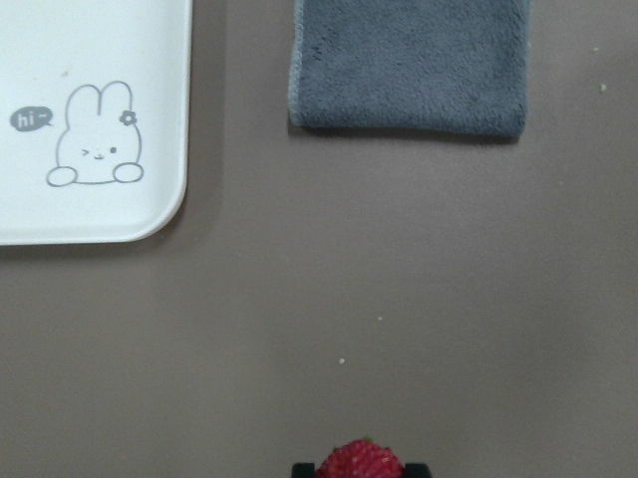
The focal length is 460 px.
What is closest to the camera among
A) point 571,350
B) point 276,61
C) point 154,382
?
point 571,350

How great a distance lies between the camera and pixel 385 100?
23.8cm

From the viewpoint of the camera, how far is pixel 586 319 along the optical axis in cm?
22.2

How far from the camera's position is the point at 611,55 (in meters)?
0.24

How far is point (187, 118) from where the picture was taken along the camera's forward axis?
0.860ft

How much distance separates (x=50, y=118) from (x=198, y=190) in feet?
0.35

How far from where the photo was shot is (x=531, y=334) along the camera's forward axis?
0.23 meters

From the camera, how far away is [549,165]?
0.24m

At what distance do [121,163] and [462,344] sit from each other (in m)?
0.21

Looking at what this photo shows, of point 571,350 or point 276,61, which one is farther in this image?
point 276,61

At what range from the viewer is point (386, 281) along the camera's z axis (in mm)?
238

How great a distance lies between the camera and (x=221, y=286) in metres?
0.25

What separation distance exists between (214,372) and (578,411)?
7.04 inches

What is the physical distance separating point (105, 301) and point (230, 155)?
0.11 meters

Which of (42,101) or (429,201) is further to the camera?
(42,101)

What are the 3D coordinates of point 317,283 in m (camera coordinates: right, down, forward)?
(-0.001, 0.024, 0.243)

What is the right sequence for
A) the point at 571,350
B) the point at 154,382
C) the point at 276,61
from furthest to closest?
the point at 276,61
the point at 154,382
the point at 571,350

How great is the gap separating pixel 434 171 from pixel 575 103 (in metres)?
0.08

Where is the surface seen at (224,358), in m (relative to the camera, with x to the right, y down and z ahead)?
(-0.050, 0.064, 0.242)

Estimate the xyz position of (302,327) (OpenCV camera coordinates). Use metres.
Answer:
(-0.009, 0.047, 0.240)

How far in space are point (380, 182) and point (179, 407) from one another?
0.16 meters

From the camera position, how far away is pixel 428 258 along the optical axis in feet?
0.78

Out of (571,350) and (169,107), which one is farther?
(169,107)
